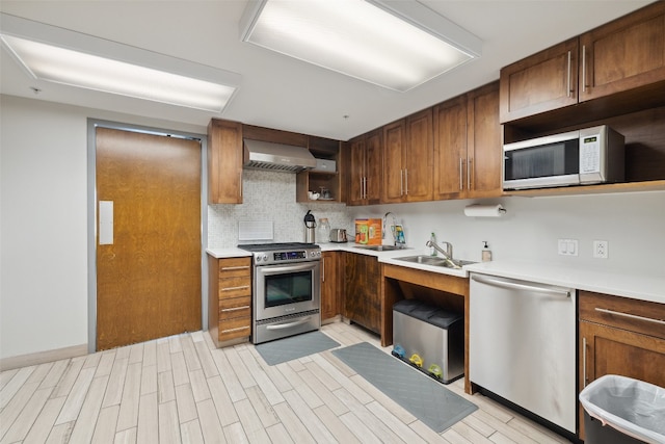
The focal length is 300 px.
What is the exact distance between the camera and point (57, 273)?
273 centimetres

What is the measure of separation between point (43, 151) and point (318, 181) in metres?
2.84

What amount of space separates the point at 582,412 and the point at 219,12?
282 cm

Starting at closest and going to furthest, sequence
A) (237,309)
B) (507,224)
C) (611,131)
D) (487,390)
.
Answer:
(611,131) → (487,390) → (507,224) → (237,309)

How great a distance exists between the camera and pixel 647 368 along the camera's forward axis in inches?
55.4

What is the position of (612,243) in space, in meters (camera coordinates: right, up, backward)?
(1.83, -0.14, -1.94)

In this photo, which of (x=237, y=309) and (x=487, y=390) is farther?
(x=237, y=309)

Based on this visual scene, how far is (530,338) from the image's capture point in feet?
5.89

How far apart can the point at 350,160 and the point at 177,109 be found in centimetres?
209

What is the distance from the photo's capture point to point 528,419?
187 centimetres

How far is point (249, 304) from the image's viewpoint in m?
3.05

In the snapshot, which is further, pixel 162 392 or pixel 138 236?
pixel 138 236

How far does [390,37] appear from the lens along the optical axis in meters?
1.61

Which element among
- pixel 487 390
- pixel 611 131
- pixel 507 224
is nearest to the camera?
pixel 611 131

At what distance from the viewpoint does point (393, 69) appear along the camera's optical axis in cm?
194

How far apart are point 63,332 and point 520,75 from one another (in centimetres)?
429

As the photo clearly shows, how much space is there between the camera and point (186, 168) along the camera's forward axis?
3328 millimetres

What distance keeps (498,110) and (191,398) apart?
309cm

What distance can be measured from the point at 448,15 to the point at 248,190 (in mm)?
2747

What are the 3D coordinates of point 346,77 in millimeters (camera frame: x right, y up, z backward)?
(103, 1059, -2188)

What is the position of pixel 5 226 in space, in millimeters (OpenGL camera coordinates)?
(-2775, -35, -2533)

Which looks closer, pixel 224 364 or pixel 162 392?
pixel 162 392

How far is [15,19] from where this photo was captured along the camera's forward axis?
5.06 ft
